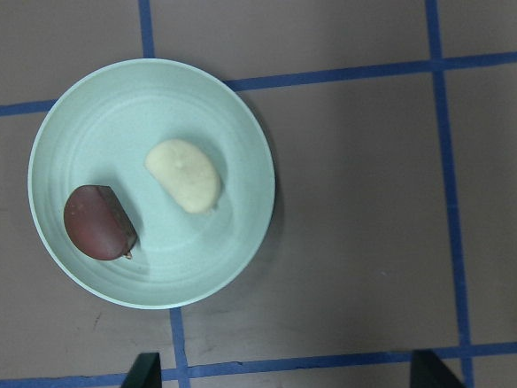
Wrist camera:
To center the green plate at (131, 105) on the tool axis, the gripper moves four inches left and five inches up.
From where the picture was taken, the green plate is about fourteen inches away.
